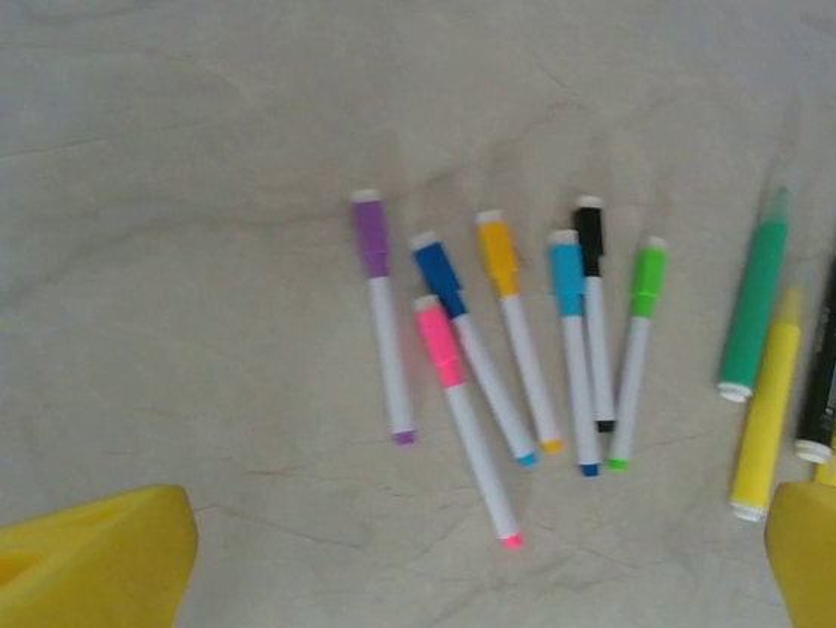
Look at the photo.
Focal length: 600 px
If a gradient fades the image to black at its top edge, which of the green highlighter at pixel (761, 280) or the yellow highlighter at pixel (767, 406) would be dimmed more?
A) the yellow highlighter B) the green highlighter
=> B
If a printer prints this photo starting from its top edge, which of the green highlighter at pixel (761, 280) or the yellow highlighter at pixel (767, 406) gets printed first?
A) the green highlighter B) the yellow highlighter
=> A
